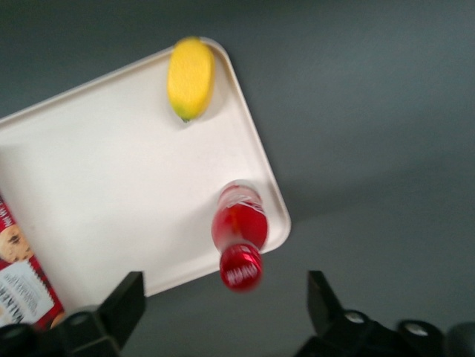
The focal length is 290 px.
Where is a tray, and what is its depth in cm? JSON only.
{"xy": [111, 184], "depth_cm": 36.0}
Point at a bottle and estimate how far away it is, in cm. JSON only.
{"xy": [240, 221], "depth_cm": 24.6}
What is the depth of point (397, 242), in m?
0.388
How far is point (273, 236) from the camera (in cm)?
37.8
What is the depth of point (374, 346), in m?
0.087
